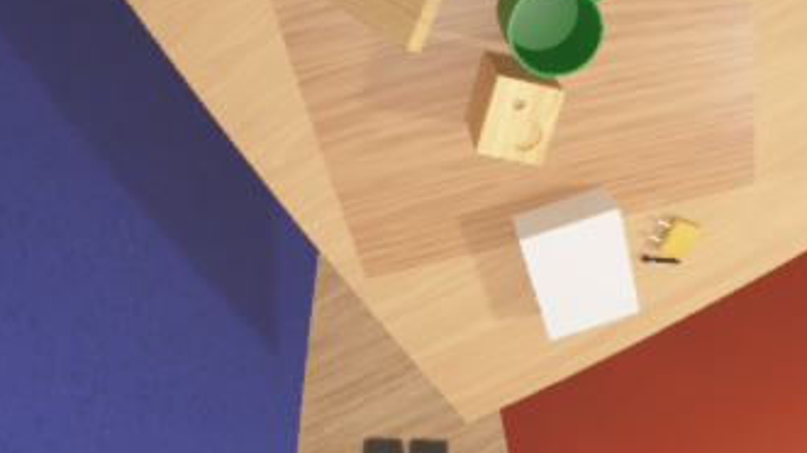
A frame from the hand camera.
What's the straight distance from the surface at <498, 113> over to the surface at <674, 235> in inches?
10.2
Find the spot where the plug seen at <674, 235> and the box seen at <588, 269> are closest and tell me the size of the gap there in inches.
1.2
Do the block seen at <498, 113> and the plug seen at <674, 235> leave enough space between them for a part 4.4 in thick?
yes
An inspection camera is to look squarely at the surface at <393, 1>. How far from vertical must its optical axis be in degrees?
51
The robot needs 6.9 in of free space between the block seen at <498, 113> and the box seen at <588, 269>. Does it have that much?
no
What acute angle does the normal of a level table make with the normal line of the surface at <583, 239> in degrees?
0
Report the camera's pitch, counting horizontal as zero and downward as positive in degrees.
59
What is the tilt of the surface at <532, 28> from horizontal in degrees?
0
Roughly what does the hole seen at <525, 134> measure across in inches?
1.1
